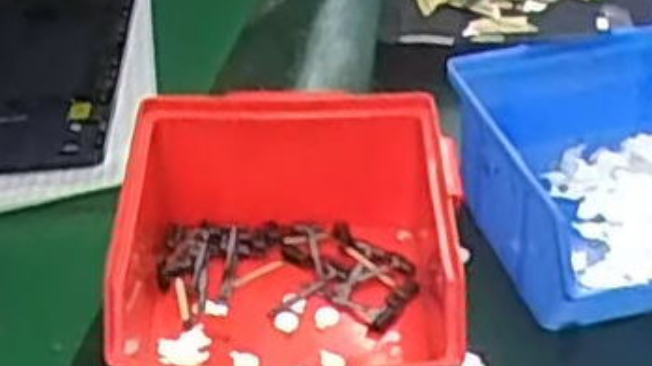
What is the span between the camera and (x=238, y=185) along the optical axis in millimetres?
496

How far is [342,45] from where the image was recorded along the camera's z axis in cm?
64.0

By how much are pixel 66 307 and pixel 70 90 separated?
0.180 meters

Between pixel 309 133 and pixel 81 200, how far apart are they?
0.127 metres

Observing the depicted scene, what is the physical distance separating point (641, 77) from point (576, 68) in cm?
3.3

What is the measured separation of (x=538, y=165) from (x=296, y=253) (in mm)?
125

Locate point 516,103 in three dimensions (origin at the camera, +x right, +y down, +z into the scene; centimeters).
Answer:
(8.4, -3.5, 51.9)

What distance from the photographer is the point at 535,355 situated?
45.0 cm

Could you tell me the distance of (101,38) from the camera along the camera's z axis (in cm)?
67.5

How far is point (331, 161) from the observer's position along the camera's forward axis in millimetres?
490

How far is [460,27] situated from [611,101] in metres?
0.124

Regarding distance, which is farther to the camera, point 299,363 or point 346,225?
point 346,225

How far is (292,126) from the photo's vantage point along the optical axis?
0.479 meters

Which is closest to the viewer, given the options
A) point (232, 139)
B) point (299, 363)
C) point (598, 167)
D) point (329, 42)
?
point (299, 363)

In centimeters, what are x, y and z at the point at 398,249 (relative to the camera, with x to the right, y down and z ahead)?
(3.1, 2.9, 50.5)

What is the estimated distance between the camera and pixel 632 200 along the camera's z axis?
0.513 metres

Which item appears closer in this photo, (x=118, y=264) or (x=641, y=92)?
(x=118, y=264)

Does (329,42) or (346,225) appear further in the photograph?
(329,42)

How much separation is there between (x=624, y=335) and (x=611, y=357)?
0.016m

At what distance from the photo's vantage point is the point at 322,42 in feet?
2.127

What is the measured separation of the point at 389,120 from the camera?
477 mm

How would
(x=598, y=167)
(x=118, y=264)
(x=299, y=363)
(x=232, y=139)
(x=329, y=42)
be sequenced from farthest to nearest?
(x=329, y=42) > (x=598, y=167) > (x=232, y=139) > (x=299, y=363) > (x=118, y=264)

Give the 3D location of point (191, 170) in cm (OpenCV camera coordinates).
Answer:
(-5.7, -0.5, 49.0)
